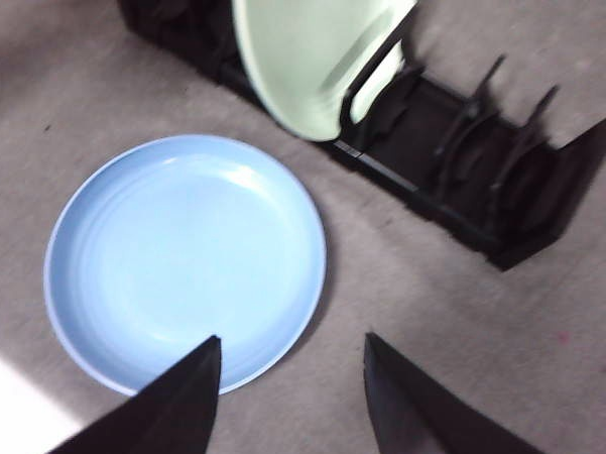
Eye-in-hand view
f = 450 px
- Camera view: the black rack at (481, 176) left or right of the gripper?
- Right
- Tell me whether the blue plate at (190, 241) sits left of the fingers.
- Yep
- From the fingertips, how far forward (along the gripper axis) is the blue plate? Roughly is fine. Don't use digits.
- Twenty-three centimetres
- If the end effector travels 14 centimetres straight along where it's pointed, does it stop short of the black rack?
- Yep
